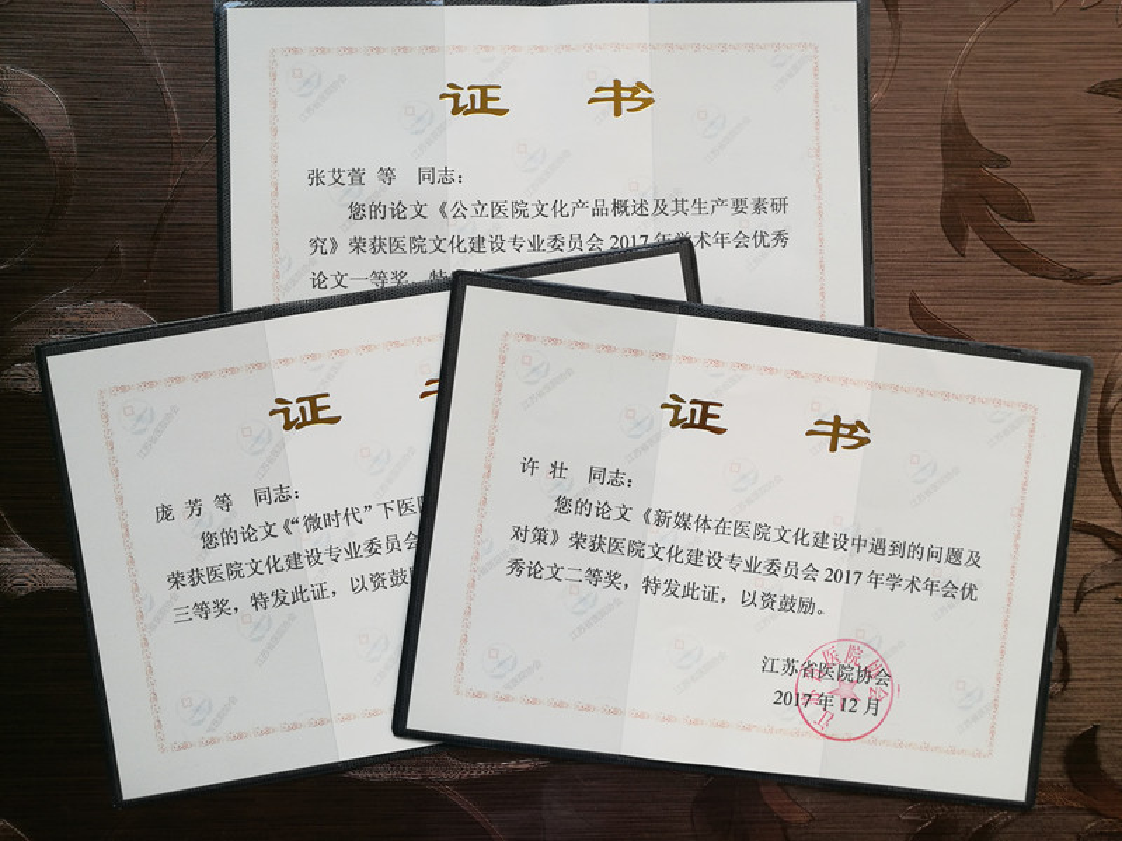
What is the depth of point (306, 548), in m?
0.41
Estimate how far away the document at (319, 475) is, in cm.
41.0
